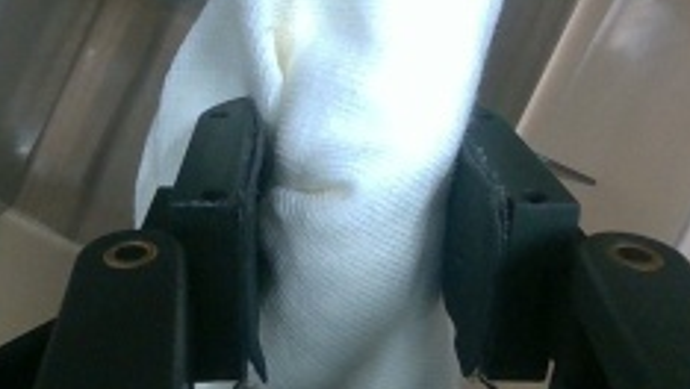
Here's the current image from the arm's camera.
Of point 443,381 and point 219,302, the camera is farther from point 443,381.
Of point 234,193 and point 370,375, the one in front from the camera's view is point 234,193.
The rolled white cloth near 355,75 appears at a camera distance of 3.6 in.
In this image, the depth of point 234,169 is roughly 3.3 in.
